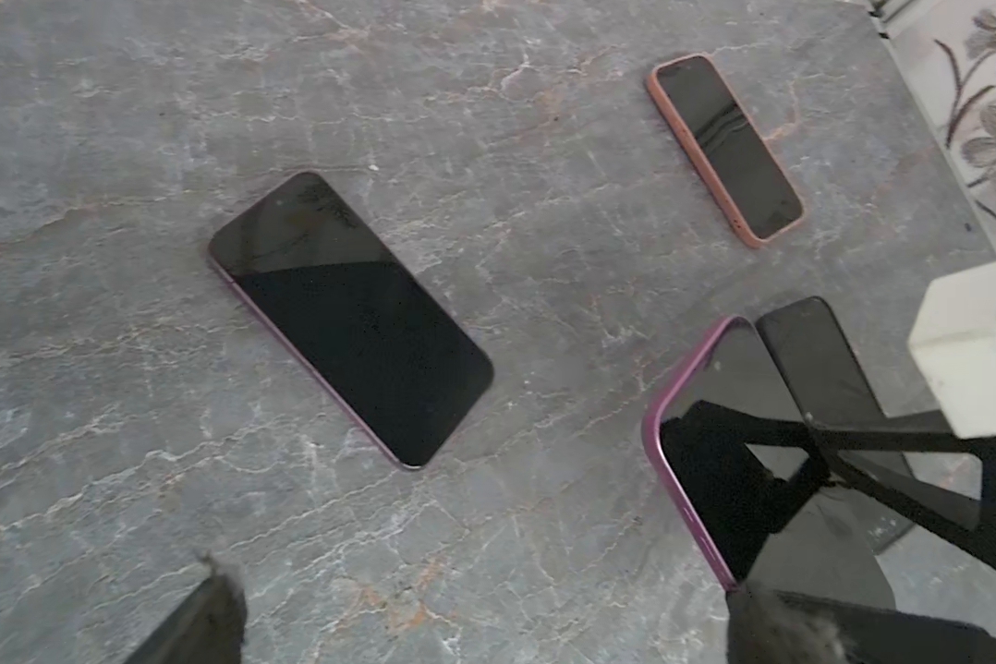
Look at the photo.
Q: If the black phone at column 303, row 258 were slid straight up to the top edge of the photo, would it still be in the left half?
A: yes
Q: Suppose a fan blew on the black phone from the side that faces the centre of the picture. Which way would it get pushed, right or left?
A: left
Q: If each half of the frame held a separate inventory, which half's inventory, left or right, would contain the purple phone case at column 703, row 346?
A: right
